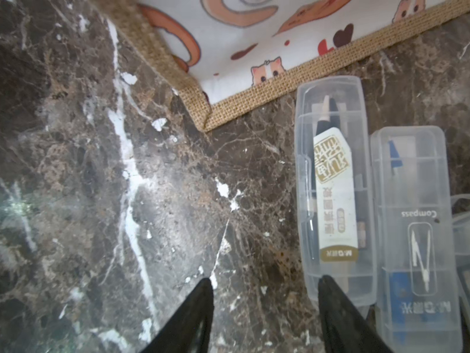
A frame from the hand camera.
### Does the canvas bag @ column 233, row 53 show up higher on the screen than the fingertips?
yes

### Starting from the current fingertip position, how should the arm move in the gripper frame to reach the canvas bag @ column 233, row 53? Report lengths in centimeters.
1.7 centimetres left, 9.5 centimetres up and 5.4 centimetres forward

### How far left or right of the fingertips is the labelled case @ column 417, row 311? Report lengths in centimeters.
8.9 centimetres right

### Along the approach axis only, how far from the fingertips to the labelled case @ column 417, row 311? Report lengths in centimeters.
0.8 centimetres

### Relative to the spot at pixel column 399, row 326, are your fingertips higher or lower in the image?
higher

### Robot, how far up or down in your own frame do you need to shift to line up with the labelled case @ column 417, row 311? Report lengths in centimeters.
3.0 centimetres down

